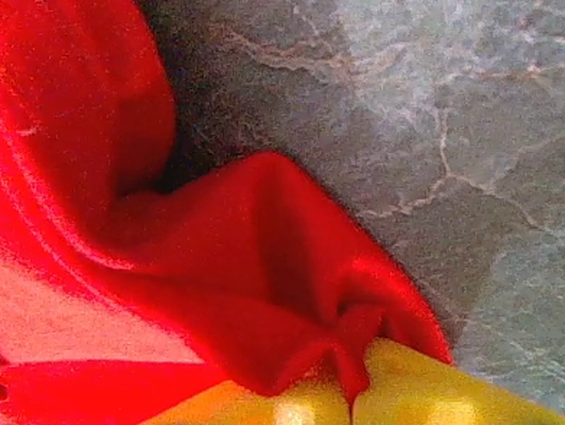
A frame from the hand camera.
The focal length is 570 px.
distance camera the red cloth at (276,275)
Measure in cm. 8.5 cm
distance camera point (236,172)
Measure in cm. 8.6 cm
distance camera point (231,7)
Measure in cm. 8.0 cm
